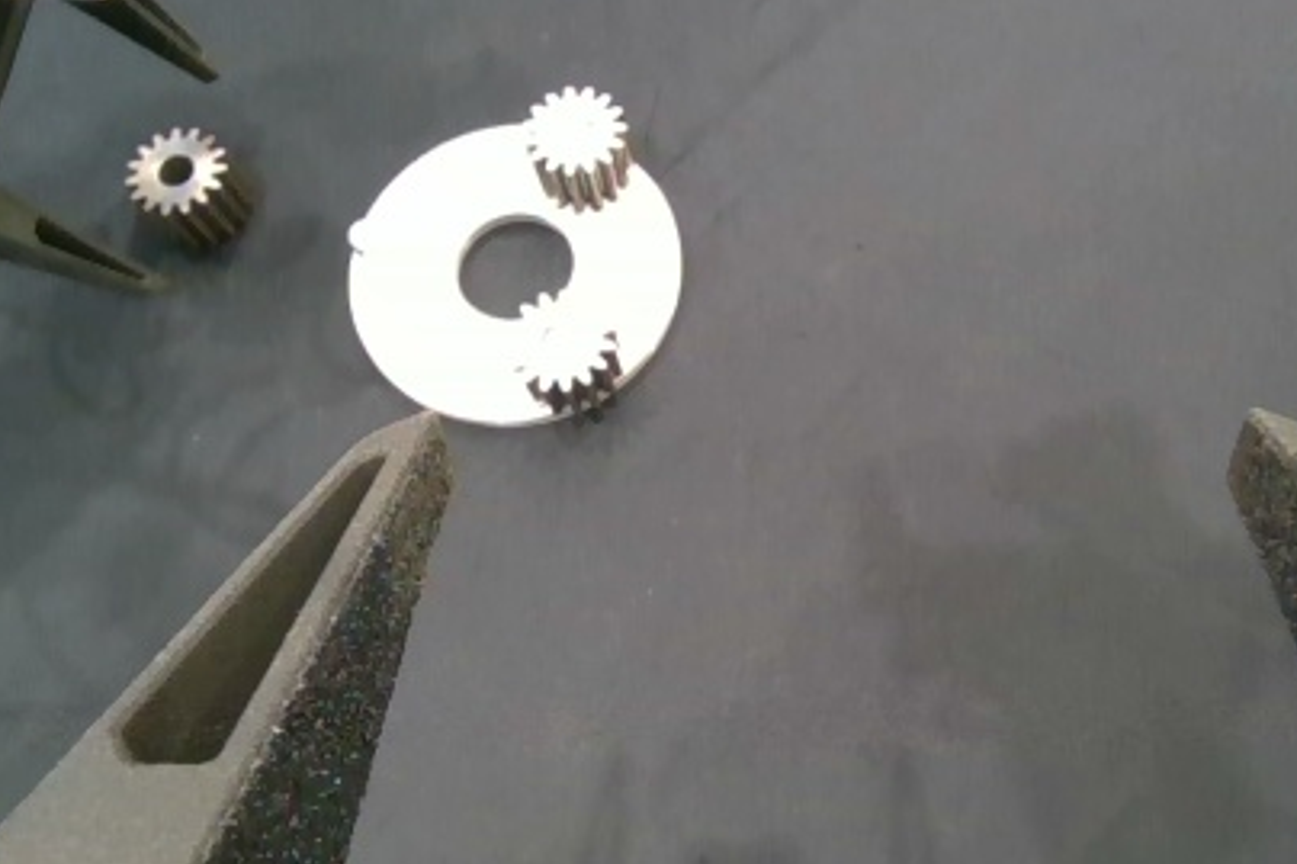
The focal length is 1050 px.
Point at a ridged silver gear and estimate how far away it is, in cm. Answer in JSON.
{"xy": [569, 367], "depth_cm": 39.0}
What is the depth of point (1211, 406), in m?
0.41
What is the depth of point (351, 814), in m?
0.09
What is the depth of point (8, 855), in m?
0.07
